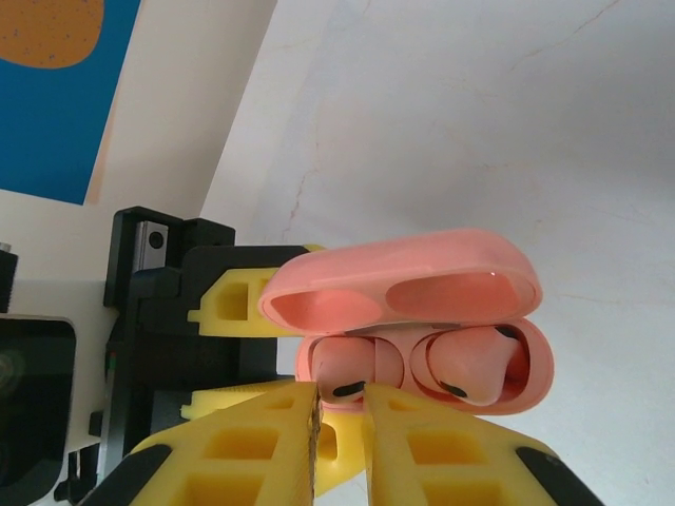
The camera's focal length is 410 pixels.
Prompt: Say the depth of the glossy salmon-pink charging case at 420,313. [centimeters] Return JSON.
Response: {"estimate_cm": 8.7}

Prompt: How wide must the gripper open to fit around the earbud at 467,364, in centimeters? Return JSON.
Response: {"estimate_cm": 1.5}

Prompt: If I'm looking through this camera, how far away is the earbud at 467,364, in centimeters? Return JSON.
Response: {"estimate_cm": 8.4}

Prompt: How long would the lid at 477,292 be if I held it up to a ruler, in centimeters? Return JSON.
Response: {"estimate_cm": 5.4}

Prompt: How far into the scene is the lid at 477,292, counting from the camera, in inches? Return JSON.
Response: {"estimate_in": 3.3}

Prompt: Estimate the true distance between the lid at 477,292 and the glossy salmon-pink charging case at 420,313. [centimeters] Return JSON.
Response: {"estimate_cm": 1.2}

